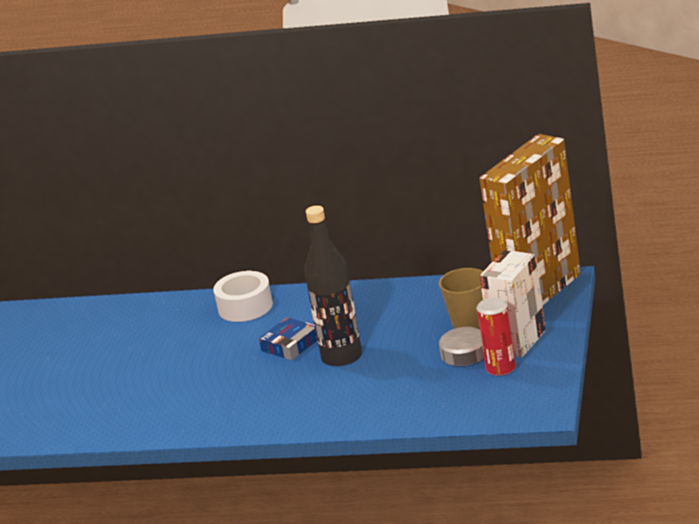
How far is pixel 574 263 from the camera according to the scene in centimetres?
425.7

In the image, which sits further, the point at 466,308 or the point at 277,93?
the point at 277,93

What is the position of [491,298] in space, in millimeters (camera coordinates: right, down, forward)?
(246, 63, 3992)

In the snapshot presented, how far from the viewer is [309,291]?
407.8 centimetres

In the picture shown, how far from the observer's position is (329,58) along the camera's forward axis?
4.560 metres

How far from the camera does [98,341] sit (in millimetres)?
4344

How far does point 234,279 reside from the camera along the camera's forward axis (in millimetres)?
4382

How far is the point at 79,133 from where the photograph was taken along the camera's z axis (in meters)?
4.732

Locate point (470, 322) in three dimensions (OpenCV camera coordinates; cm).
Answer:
(21.8, 11.0, 414.8)

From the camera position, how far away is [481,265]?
15.580ft

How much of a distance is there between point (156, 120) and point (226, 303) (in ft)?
1.798

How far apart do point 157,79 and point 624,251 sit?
155.4 centimetres

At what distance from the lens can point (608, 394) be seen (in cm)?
486.2

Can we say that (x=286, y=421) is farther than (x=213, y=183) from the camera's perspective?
No

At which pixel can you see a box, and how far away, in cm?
[288, 338], 418.8 cm

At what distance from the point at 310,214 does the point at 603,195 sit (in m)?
0.845

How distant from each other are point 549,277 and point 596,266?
52.7cm

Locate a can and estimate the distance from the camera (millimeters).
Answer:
(461, 347), 4057 millimeters

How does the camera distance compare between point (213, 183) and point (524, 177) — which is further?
point (213, 183)
